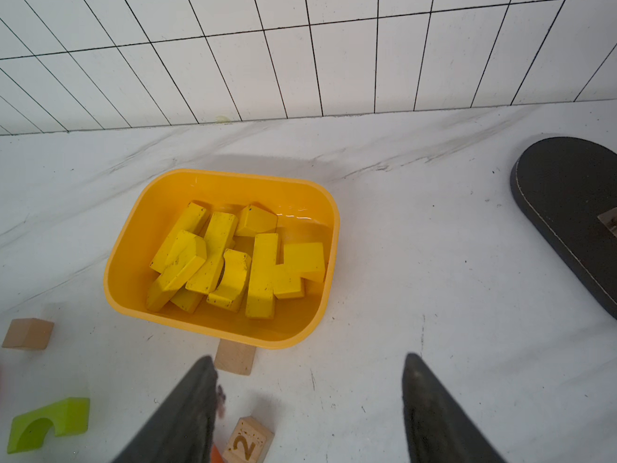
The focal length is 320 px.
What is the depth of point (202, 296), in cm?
36.9
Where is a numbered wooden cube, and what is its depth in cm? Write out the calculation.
Pixel: (251, 437)
Edges: (230, 437), (265, 455)
Span in pixels = sqrt((265 - 230)^2 + (455 - 437)^2) = 39 px
Physical span ≈ 3.4 cm
Depth = focal length * physical span / span in pixels = 320 * 3.4 / 39 = 27.9 cm
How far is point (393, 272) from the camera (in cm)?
35.4
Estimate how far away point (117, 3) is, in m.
0.38
